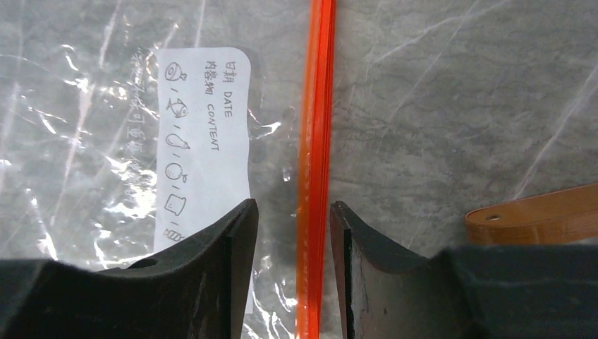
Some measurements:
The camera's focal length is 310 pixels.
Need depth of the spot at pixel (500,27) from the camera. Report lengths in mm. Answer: 160 mm
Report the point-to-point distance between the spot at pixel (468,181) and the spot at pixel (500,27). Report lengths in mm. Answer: 83 mm
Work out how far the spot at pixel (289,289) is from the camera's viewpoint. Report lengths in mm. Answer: 164 mm
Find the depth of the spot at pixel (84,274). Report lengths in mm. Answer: 42 mm
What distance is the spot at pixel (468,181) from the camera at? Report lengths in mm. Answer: 161 mm
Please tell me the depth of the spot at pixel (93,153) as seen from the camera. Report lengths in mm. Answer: 167 mm
